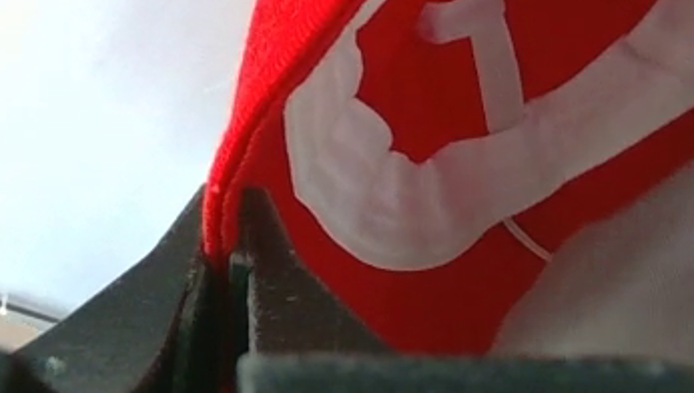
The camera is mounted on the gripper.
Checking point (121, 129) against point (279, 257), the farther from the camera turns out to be point (121, 129).
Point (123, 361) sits 7.6 centimeters from the camera.
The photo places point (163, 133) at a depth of 85.2 centimeters.
